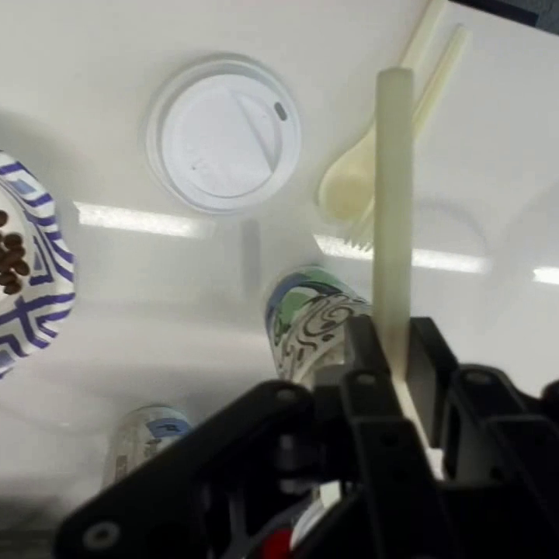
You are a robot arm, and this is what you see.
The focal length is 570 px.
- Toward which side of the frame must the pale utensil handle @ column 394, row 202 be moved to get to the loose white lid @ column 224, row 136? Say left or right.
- Left
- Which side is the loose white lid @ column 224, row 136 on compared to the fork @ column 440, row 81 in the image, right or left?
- Left
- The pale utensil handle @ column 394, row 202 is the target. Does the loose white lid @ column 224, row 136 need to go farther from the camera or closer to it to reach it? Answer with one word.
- Closer
